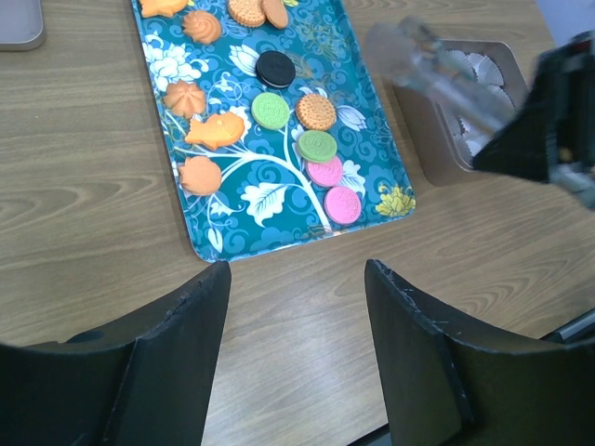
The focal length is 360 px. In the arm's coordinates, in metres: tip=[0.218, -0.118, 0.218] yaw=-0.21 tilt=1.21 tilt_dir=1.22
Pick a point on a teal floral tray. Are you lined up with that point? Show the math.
Teal floral tray: at (265, 209)
Going straight down, the gripper lands at: (222, 309)
Error right in the image ≈ 0.038 m
Error up in the image ≈ 0.102 m
Image right, in the arm's axes = (cos(yaw), sin(yaw)) = (cos(-0.21), sin(-0.21)) = (0.978, -0.208)
Image up, in the arm's axes = (-sin(yaw), cos(yaw)) = (0.208, 0.978)
Move = error right × image right + error up × image up = 0.038 × (0.978, -0.208) + 0.102 × (0.208, 0.978) = (0.058, 0.092) m
Target = tip + move = (0.218, -0.118) + (0.058, 0.092) = (0.276, -0.026) m
Distance to move = √(0.058² + 0.092²) = 0.109 m
Lined up (within 0.02 m)? 0.109 ≥ 0.02, so no
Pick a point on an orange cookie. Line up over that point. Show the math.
Orange cookie: at (199, 172)
Going straight down, the gripper lands at: (222, 309)
Error right in the image ≈ -0.032 m
Error up in the image ≈ 0.126 m
Image right, in the arm's axes = (cos(yaw), sin(yaw)) = (cos(-0.21), sin(-0.21)) = (0.978, -0.208)
Image up, in the arm's axes = (-sin(yaw), cos(yaw)) = (0.208, 0.978)
Move = error right × image right + error up × image up = -0.032 × (0.978, -0.208) + 0.126 × (0.208, 0.978) = (-0.005, 0.130) m
Target = tip + move = (0.218, -0.118) + (-0.005, 0.130) = (0.213, 0.012) m
Distance to move = √((-0.005)² + 0.130²) = 0.130 m
Lined up to begin with (within 0.02 m)? 0.130 ≥ 0.02, so no
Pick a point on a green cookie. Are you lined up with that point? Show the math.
Green cookie: at (270, 109)
Going straight down, the gripper lands at: (222, 309)
Error right in the image ≈ 0.038 m
Error up in the image ≈ 0.218 m
Image right, in the arm's axes = (cos(yaw), sin(yaw)) = (cos(-0.21), sin(-0.21)) = (0.978, -0.208)
Image up, in the arm's axes = (-sin(yaw), cos(yaw)) = (0.208, 0.978)
Move = error right × image right + error up × image up = 0.038 × (0.978, -0.208) + 0.218 × (0.208, 0.978) = (0.083, 0.205) m
Target = tip + move = (0.218, -0.118) + (0.083, 0.205) = (0.301, 0.087) m
Distance to move = √(0.083² + 0.205²) = 0.221 m
Lined up (within 0.02 m)? 0.221 ≥ 0.02, so no
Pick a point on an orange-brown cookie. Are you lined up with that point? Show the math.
Orange-brown cookie: at (221, 130)
Going straight down, the gripper lands at: (222, 309)
Error right in the image ≈ -0.013 m
Error up in the image ≈ 0.177 m
Image right, in the arm's axes = (cos(yaw), sin(yaw)) = (cos(-0.21), sin(-0.21)) = (0.978, -0.208)
Image up, in the arm's axes = (-sin(yaw), cos(yaw)) = (0.208, 0.978)
Move = error right × image right + error up × image up = -0.013 × (0.978, -0.208) + 0.177 × (0.208, 0.978) = (0.024, 0.176) m
Target = tip + move = (0.218, -0.118) + (0.024, 0.176) = (0.242, 0.058) m
Distance to move = √(0.024² + 0.176²) = 0.178 m
Lined up (within 0.02 m)? 0.178 ≥ 0.02, so no
